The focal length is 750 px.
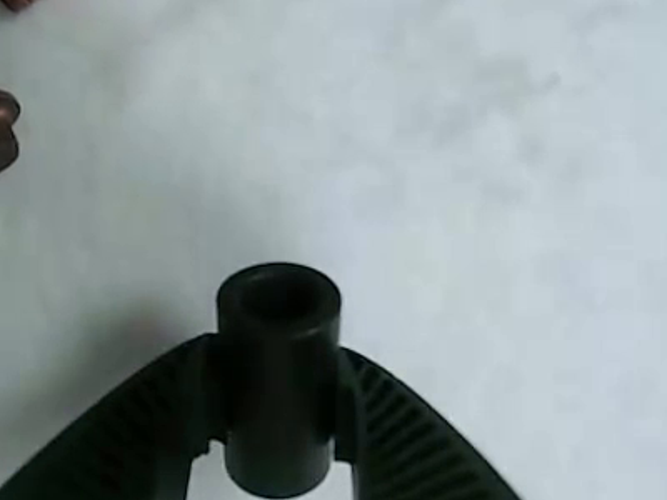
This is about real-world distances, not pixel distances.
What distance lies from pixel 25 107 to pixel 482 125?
89mm

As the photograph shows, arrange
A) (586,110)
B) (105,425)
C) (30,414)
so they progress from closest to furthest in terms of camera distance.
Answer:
(105,425), (30,414), (586,110)

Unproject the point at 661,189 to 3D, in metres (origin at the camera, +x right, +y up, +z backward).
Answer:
(0.067, 0.012, -0.158)

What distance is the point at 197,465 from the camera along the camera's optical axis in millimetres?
139

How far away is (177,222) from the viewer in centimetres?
14.2

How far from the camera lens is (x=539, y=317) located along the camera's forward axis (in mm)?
152

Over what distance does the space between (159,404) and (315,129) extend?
0.208 feet

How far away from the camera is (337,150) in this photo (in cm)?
14.8

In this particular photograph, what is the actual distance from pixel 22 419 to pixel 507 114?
0.363ft

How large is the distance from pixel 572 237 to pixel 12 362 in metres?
0.11

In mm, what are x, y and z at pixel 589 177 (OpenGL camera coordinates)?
(52, 15, -156)

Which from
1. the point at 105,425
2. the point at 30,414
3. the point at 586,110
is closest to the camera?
the point at 105,425

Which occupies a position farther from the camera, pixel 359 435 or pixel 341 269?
pixel 341 269

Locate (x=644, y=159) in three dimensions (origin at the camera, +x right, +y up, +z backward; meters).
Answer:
(0.064, 0.019, -0.158)

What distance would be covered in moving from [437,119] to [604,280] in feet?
0.15

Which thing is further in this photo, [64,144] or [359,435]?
[64,144]

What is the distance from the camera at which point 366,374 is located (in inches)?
4.87

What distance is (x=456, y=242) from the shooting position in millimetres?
151

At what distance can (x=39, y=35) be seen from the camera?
14.1 centimetres

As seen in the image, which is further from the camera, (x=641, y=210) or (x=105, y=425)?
(x=641, y=210)

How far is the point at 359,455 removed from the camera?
0.337 ft

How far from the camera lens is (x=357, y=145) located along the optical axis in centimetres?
14.9

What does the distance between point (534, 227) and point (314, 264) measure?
1.79 inches
